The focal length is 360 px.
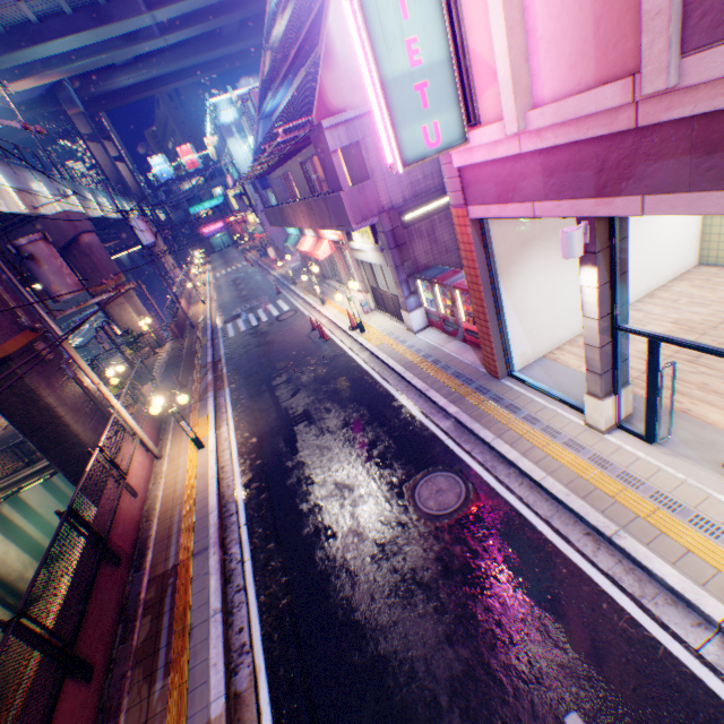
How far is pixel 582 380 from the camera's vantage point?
28.1ft

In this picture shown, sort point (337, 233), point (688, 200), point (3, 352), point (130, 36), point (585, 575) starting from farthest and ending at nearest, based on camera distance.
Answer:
1. point (130, 36)
2. point (337, 233)
3. point (3, 352)
4. point (585, 575)
5. point (688, 200)

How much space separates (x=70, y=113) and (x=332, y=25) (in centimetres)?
5074

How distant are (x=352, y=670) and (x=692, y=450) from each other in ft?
21.9

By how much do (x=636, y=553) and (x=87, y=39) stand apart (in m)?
50.3

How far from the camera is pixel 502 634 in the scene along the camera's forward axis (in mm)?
5168

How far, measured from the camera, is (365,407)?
1100 cm

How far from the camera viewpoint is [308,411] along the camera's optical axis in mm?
11953

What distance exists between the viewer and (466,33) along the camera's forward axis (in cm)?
557

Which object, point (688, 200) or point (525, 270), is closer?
point (688, 200)

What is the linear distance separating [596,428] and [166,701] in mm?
8870

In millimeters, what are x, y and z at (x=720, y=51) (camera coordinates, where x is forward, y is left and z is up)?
(3203, -3168, 2748)

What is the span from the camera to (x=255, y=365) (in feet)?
55.3

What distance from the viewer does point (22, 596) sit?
55.0ft

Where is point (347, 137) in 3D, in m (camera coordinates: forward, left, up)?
(10.55, 0.41, 6.55)

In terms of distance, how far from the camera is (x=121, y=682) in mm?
6215

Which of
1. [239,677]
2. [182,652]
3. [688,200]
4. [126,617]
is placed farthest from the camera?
[126,617]

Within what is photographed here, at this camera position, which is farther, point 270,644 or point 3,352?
point 3,352

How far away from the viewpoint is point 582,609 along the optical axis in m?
5.10

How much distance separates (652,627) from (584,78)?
698 centimetres

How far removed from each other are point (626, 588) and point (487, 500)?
2364mm

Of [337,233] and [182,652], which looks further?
[337,233]

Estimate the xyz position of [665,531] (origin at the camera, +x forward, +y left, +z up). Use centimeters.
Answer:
(535, -449, -250)
